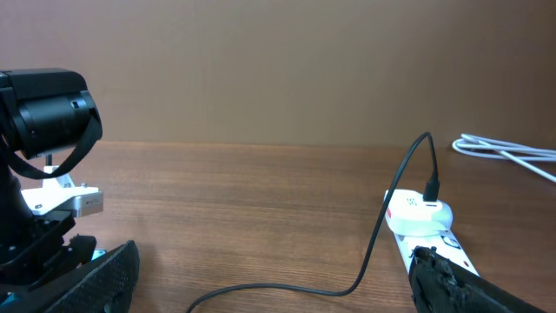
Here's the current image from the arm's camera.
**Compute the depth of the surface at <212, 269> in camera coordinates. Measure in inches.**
~12.8 inches

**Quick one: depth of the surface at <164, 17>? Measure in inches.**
~21.7 inches

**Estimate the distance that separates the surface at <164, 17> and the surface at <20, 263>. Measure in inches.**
~19.6 inches

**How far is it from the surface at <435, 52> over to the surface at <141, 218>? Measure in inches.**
~23.3 inches

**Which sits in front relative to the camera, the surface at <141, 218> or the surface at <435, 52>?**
The surface at <141, 218>

